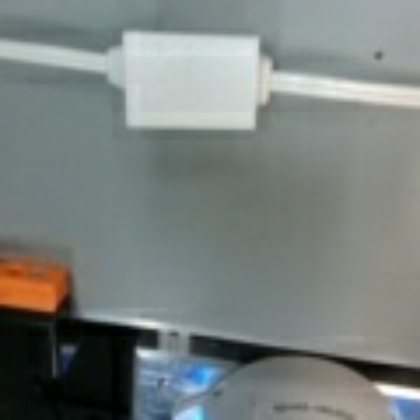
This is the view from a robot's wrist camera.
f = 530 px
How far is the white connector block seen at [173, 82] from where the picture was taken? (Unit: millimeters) 176 mm.
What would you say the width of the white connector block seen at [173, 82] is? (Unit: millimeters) 29 mm.
